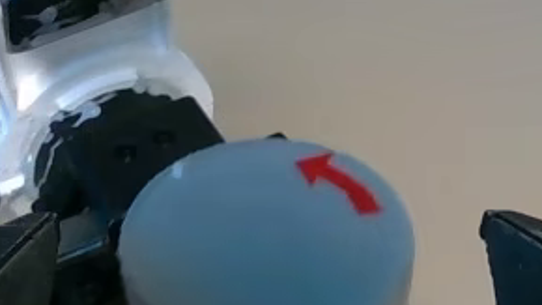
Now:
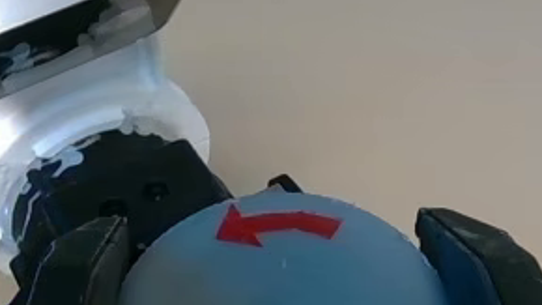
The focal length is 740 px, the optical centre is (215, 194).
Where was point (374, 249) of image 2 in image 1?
moved
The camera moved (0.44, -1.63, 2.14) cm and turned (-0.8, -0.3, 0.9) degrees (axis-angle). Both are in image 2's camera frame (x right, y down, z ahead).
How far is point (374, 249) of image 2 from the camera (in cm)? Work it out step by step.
Match in image 1: it moved, so can't triangulate
Depth by eye ≈ 11.6 cm
